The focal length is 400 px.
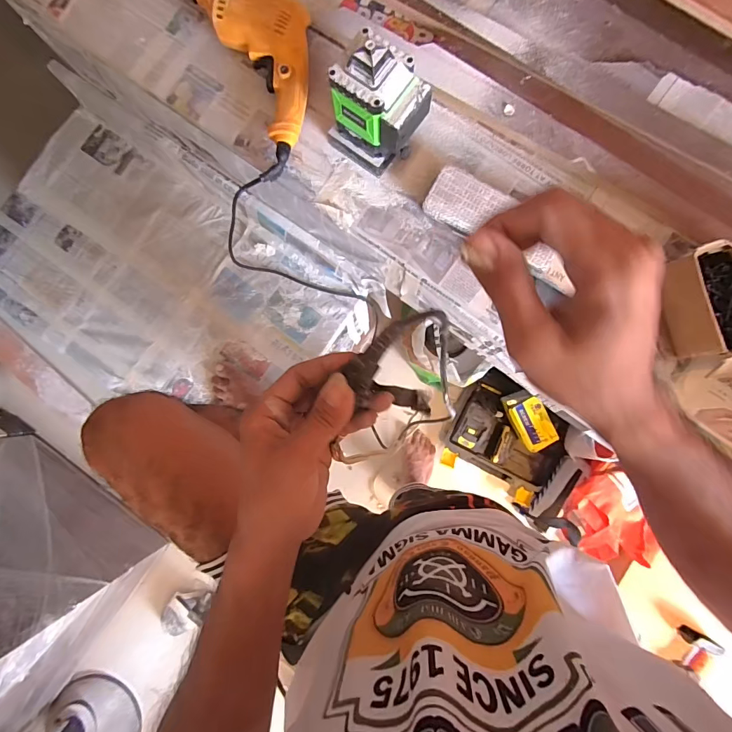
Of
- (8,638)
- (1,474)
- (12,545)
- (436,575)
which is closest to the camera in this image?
(436,575)

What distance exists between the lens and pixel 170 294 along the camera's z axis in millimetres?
876

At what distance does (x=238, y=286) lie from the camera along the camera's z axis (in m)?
0.874

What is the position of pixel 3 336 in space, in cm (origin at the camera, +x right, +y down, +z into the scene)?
(-118.2, -9.5, 132.0)

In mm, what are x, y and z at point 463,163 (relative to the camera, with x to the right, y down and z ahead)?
(141, -294, 588)

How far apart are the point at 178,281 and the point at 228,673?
77.6cm

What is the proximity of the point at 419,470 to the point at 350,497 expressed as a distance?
0.243 m

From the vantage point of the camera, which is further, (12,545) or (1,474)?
(1,474)

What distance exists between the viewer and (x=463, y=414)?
4.156ft

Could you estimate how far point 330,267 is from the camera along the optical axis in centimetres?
80.1

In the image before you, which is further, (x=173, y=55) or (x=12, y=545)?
(x=12, y=545)

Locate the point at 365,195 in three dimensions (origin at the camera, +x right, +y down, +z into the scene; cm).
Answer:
(-0.1, -25.0, 59.3)

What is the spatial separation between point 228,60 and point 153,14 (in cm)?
13.4

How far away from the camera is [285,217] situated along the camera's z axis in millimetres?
767

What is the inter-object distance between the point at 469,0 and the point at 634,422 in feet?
2.261

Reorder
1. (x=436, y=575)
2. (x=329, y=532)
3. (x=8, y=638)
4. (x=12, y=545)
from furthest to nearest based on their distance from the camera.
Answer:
1. (x=12, y=545)
2. (x=8, y=638)
3. (x=329, y=532)
4. (x=436, y=575)

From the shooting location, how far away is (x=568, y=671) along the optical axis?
0.724 ft

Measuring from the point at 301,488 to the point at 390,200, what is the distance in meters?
0.460

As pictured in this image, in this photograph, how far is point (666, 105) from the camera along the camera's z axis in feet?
1.900

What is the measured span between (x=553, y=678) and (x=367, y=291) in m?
0.708

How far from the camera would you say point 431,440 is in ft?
4.339

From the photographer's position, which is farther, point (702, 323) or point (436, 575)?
point (702, 323)

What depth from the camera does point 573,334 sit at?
194mm
